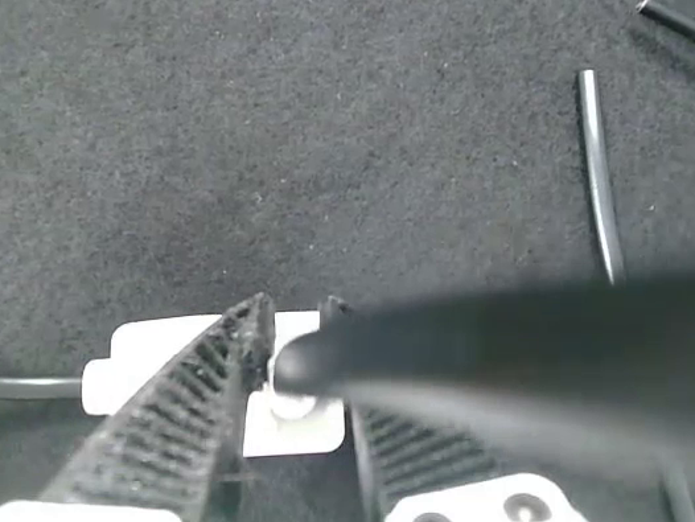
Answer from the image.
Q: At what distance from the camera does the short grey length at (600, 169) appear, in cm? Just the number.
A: 14.8
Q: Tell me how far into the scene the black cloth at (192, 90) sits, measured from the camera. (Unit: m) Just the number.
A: 0.147
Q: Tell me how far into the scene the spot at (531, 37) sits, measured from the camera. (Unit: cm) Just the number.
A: 15.1
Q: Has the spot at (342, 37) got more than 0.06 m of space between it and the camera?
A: yes
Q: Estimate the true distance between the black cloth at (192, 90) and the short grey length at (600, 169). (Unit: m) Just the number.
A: 0.102
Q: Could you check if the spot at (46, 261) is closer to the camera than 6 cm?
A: no
